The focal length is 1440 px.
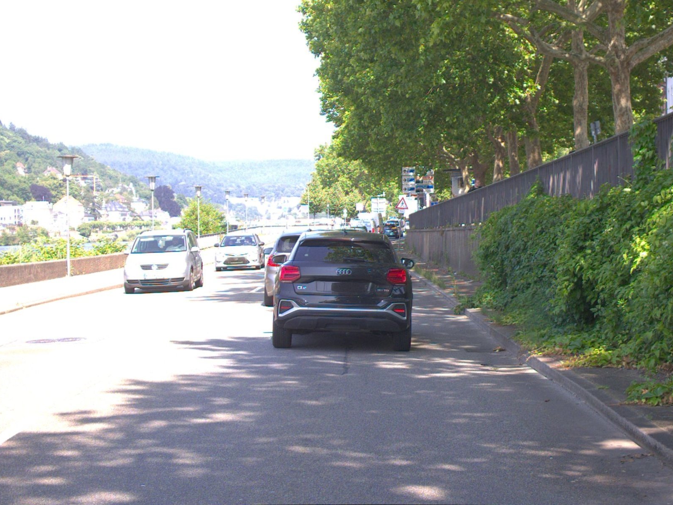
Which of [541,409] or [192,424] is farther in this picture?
[541,409]

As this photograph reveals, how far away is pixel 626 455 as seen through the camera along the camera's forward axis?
9.99 metres

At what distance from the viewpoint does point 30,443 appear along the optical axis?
1041 centimetres

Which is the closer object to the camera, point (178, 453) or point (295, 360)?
point (178, 453)

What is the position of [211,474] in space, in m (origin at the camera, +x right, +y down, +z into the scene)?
(-0.80, 1.41, 9.23)

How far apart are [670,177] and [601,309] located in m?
2.15

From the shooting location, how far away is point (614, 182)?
1974cm

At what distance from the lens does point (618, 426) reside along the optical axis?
11.3 m

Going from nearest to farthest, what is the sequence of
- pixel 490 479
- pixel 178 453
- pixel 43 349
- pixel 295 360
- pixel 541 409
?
pixel 490 479 → pixel 178 453 → pixel 541 409 → pixel 295 360 → pixel 43 349

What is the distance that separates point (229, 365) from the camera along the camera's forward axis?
1614 centimetres

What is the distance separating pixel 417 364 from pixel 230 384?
3.40 meters

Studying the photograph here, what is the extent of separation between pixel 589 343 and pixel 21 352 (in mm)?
7551

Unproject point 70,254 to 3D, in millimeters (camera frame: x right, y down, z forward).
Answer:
(-10020, 68, 54527)

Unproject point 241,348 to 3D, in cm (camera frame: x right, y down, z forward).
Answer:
(-123, 123, 1856)

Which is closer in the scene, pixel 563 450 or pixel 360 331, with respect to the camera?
pixel 563 450

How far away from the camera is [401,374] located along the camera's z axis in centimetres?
1562

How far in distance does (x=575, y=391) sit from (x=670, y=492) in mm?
4966

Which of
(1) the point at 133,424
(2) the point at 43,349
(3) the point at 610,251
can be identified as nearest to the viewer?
(1) the point at 133,424

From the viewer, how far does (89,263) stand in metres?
52.0

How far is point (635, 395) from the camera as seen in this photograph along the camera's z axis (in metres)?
12.1

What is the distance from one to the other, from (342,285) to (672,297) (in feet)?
18.6

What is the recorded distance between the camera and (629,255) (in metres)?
15.0

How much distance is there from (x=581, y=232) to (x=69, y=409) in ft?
23.5
